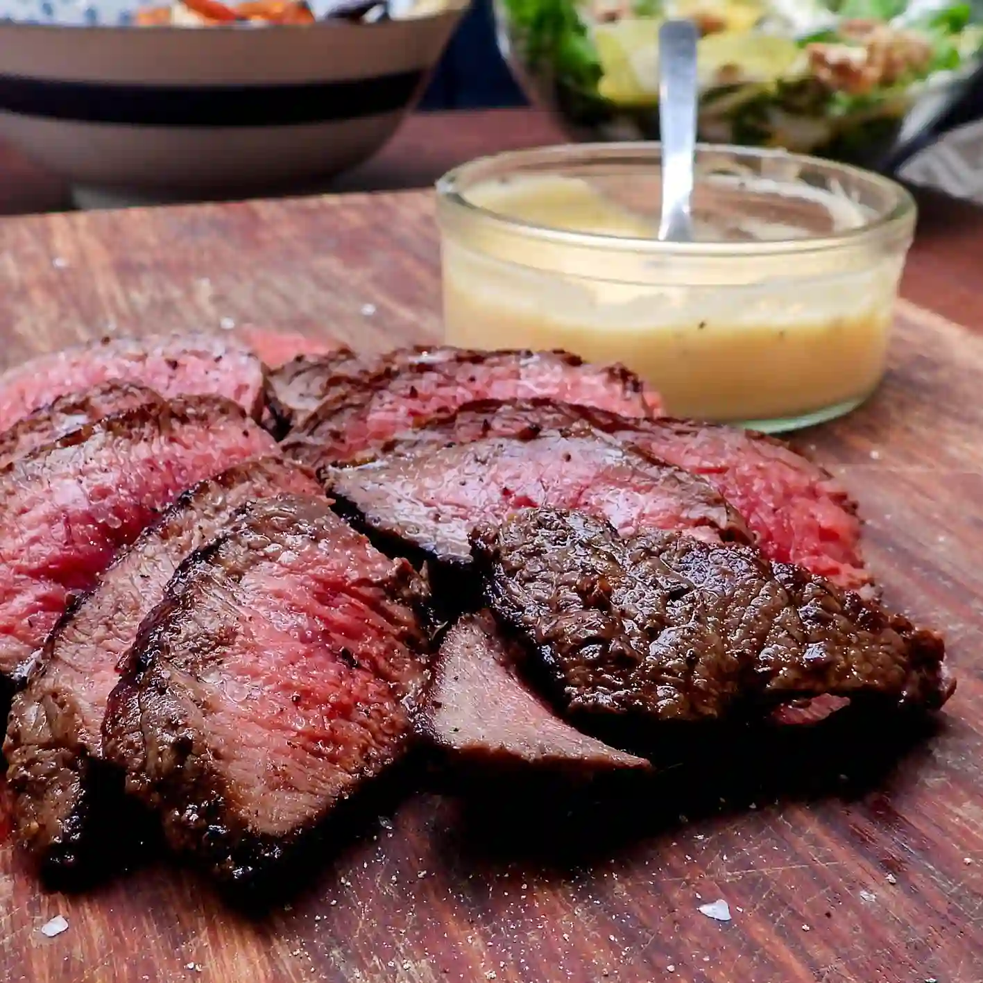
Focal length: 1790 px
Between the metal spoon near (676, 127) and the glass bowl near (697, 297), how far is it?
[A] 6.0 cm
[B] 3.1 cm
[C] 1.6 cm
[A]
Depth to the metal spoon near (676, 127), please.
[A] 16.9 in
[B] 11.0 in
[A]
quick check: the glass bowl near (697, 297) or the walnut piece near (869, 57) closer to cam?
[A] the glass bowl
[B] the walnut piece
[A]
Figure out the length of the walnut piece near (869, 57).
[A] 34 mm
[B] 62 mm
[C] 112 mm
[A]
